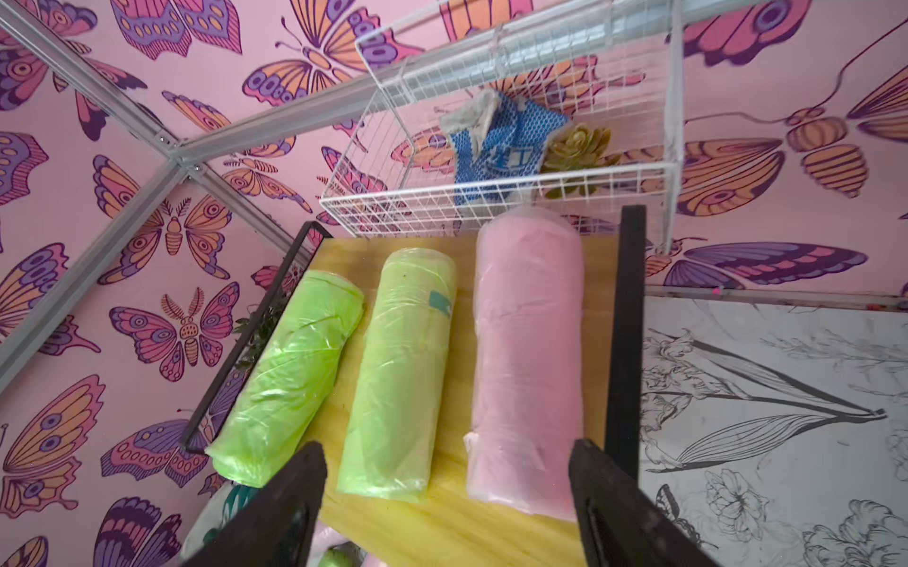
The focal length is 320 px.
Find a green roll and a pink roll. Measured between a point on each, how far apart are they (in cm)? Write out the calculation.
Green roll: at (389, 443), depth ≈ 14.6 cm
Pink roll: at (528, 300), depth ≈ 15.4 cm
Gap in the image plane ≈ 8.9 cm
Depth gap = 15.4 − 14.6 = 0.8 cm
Straight-line distance = √(gap in the image plane² + depth gap²) = √(8.9² + 0.8²) = 8.9 cm
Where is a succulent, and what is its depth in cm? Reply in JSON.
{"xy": [578, 150], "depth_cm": 24.4}
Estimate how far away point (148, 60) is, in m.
0.461
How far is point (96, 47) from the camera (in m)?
0.468
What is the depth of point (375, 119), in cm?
43.7
